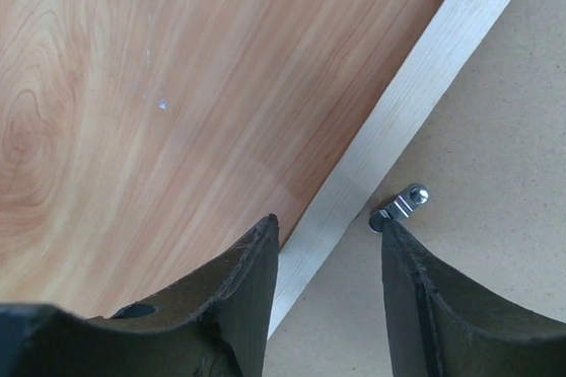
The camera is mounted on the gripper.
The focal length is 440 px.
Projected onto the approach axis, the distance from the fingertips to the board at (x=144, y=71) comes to forty-eight millimetres.
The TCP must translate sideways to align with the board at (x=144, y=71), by sixty-seven millimetres to the left.
